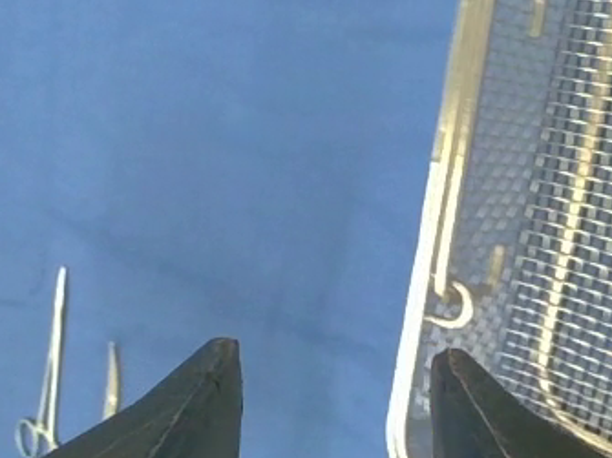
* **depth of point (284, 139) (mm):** 396
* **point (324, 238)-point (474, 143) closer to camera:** point (474, 143)
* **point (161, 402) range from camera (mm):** 111
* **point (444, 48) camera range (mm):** 330
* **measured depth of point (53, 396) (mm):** 565
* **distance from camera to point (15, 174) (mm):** 578
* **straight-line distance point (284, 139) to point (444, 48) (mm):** 100
